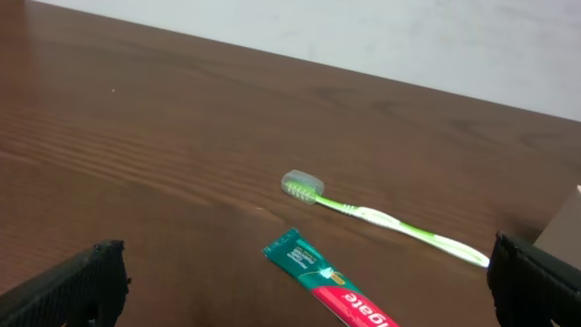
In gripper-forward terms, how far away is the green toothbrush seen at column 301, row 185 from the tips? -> 22.2 cm
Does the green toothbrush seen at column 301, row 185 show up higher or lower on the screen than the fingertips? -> Higher
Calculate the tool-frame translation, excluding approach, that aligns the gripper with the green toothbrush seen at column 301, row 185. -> Right by 0.2 cm / down by 13.7 cm
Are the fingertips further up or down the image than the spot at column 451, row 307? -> Up
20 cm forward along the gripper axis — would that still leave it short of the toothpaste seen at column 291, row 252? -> No
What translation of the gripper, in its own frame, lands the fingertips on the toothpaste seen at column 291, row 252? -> Left by 0.6 cm / down by 14.5 cm / forward by 14.6 cm
